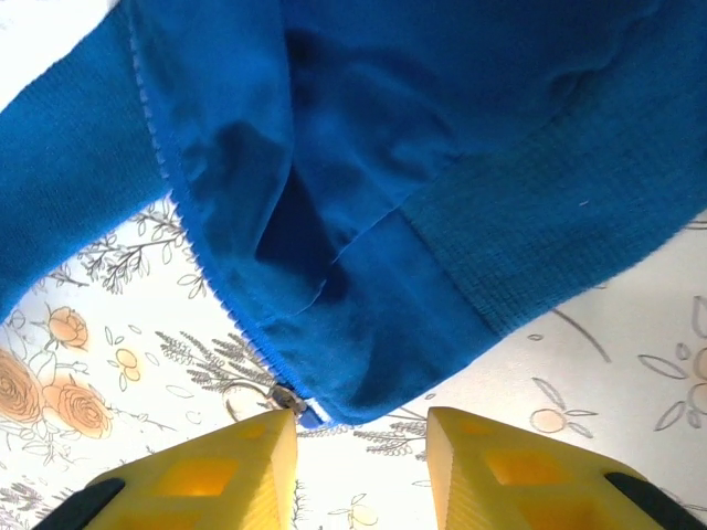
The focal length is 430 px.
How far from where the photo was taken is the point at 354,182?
9.7 centimetres

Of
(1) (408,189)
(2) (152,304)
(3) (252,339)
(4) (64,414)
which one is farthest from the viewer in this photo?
(4) (64,414)

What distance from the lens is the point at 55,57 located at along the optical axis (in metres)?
0.108

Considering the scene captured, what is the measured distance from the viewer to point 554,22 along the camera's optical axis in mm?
75

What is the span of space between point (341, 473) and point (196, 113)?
0.118 metres

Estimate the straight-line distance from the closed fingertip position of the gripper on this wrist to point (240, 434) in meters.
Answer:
0.027

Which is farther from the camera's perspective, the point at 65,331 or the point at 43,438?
the point at 43,438

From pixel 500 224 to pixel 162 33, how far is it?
0.263ft

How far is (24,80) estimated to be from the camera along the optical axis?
11.1 centimetres

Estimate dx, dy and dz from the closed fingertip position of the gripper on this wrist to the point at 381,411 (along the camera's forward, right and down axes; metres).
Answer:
(0.028, 0.006, 0.006)

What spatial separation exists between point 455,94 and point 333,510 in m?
0.141

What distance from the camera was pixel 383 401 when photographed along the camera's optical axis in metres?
0.119

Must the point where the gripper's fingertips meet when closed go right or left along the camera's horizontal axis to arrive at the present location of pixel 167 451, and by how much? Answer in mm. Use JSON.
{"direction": "left", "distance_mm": 33}

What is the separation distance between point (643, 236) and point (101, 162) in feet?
0.453

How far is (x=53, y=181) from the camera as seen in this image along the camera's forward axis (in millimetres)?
128

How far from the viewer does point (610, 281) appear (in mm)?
98

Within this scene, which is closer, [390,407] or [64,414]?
[390,407]

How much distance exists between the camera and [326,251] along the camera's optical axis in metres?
0.107

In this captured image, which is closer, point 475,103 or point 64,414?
point 475,103

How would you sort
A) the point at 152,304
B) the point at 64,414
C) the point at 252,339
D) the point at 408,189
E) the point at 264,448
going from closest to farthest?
the point at 264,448, the point at 408,189, the point at 252,339, the point at 152,304, the point at 64,414

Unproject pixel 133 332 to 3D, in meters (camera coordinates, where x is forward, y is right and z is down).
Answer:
(0.149, -0.078, 0.024)

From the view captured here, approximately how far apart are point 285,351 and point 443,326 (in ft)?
0.137

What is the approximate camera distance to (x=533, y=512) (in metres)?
0.058

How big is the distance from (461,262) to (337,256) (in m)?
0.031

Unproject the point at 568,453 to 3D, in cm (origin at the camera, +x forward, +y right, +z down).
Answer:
(6.9, 3.4, 3.1)

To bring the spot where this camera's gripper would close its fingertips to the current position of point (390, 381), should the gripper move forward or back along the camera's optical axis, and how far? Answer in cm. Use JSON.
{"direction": "forward", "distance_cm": 2.4}

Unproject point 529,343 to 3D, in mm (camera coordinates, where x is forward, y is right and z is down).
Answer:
(109, 44, 20)
